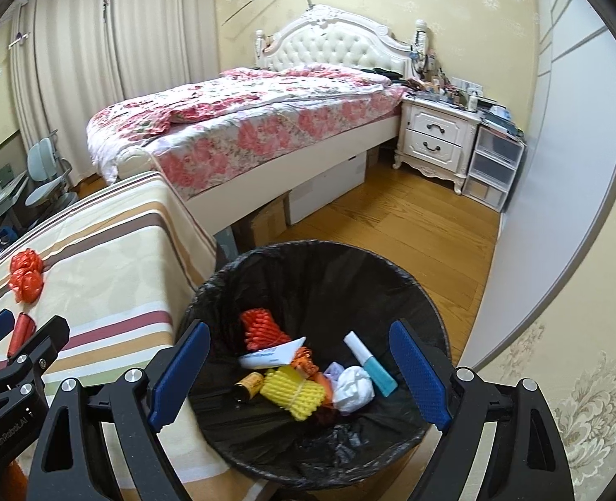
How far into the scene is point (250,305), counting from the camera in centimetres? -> 32.1
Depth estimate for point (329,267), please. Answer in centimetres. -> 33.0
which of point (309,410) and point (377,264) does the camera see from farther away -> point (377,264)
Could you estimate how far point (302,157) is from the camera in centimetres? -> 102.2
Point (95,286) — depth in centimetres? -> 18.3
